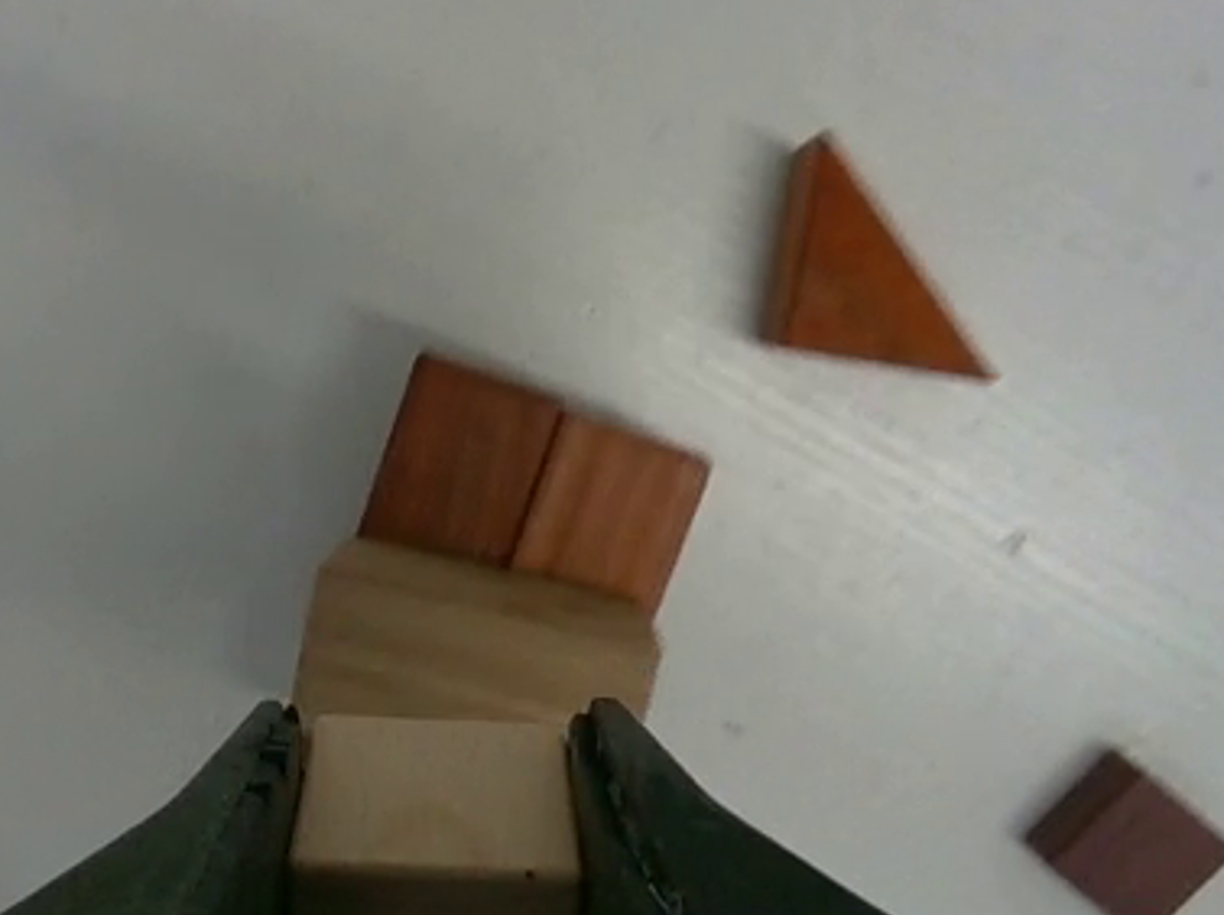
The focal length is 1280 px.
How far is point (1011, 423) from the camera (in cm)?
27.3
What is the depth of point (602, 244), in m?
0.272
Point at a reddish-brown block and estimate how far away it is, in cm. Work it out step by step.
Position in the image: (1137, 854)
Edges: (1073, 786), (1187, 901)
Apparent size = √((1187 − 1073)² + (901 − 786)²) = 162 px
Physical size ≈ 3.4 cm
Depth = focal length × physical size ÷ apparent size = 1280 × 3.4 ÷ 162 = 26.9 cm
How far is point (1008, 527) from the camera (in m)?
0.277
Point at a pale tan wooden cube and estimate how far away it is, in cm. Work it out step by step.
Position in the image: (430, 841)
Edges: (292, 906), (578, 910)
Apparent size = √((578 − 292)² + (910 − 906)²) = 286 px
Physical size ≈ 2.7 cm
Depth = focal length × physical size ÷ apparent size = 1280 × 2.7 ÷ 286 = 12.1 cm
